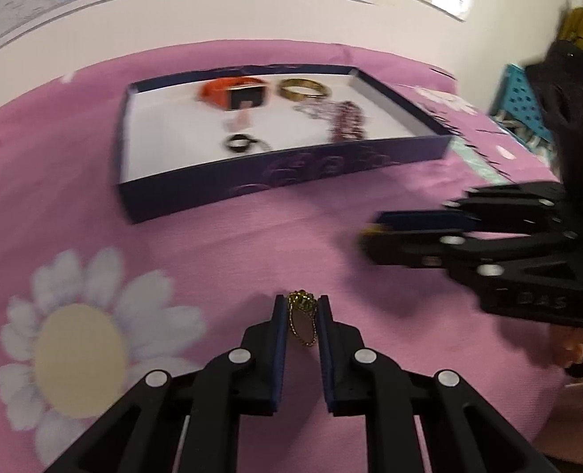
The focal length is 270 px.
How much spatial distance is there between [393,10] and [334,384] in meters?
0.569

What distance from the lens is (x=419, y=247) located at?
0.120m

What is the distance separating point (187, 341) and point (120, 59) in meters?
0.373

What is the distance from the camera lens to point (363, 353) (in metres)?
0.078

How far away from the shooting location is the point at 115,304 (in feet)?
0.380

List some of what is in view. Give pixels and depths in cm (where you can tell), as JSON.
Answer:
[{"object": "printed daisy", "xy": [80, 348], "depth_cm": 9.6}, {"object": "gold ring", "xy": [301, 324]}]

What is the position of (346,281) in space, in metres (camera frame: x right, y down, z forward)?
(0.030, 0.025, 0.145)

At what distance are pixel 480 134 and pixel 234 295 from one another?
1.418ft

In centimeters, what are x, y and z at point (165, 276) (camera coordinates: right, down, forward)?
(-6.7, 2.1, 13.1)

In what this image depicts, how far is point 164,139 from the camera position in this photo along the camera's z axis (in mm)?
205

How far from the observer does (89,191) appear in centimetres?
16.1

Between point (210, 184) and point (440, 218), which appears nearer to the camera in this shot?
point (440, 218)

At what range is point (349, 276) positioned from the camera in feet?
0.484

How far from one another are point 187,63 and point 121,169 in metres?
0.253

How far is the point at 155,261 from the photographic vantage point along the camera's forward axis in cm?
13.6

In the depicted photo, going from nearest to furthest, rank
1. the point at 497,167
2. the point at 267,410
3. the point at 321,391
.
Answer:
the point at 267,410, the point at 321,391, the point at 497,167

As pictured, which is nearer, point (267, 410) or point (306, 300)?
point (267, 410)

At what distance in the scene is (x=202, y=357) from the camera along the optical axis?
4.30 inches
